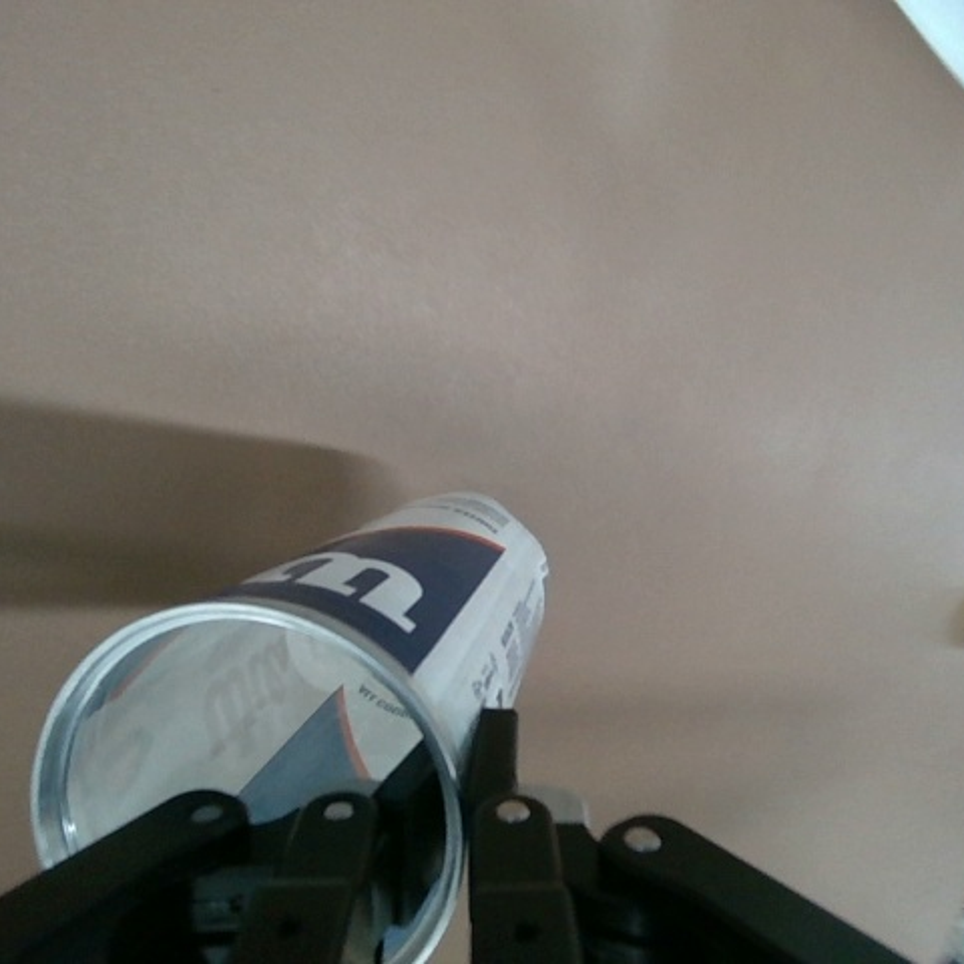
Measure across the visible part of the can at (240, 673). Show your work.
Physical span ≈ 7.2 cm
Edge pixels: (109, 638), (469, 736)
Span in pixels = sqrt((469 - 109)^2 + (736 - 638)^2) = 373 px
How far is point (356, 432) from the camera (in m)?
0.346
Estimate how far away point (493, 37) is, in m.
0.328
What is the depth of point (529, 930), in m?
0.088
